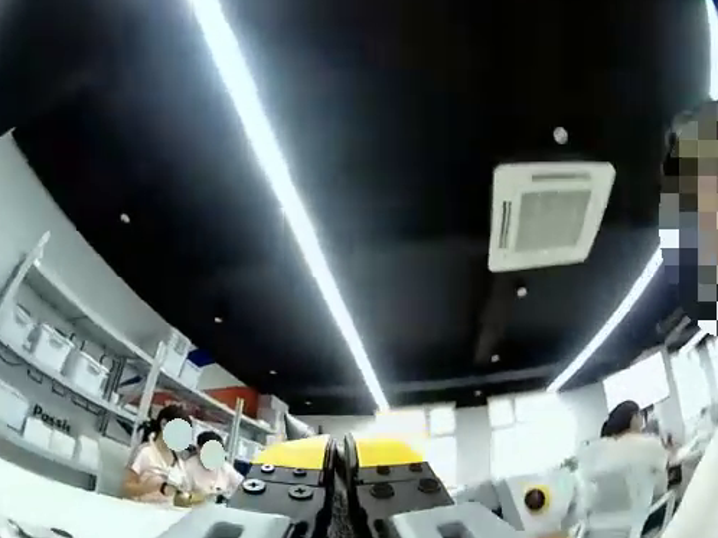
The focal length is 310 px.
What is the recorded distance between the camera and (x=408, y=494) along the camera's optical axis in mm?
64

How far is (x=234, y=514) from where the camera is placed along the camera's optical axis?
0.047 metres

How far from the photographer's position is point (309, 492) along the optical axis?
0.062 metres

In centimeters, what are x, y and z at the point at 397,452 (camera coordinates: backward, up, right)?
(-8.5, -5.8, 1.3)

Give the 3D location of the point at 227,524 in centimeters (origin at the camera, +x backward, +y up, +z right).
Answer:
(-4.4, -5.5, -2.8)

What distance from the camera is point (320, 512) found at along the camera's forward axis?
58 millimetres

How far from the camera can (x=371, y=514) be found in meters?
0.056

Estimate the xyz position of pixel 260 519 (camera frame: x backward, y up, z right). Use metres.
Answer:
(-0.047, -0.054, -0.021)

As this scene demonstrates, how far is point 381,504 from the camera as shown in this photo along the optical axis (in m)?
0.060

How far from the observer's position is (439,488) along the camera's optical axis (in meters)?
0.064

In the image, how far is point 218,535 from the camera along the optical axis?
0.041 meters

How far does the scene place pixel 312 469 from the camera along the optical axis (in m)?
0.074
